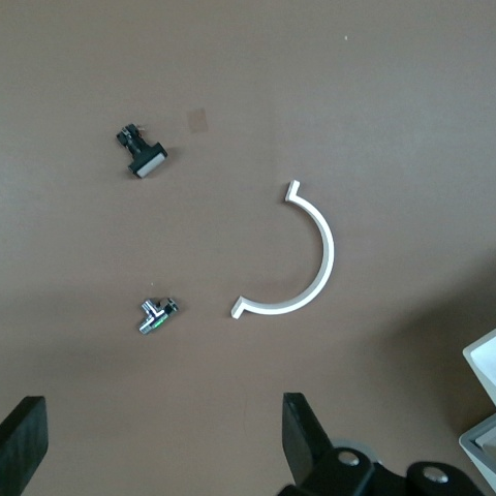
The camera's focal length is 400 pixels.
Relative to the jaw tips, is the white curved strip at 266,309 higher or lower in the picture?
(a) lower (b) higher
b
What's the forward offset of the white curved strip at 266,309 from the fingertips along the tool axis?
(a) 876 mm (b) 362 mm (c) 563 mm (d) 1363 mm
b
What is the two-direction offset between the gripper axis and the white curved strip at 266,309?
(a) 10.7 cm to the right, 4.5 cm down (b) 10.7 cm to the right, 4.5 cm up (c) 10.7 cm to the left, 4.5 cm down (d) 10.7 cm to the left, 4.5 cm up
a
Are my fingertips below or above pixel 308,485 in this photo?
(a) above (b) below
a
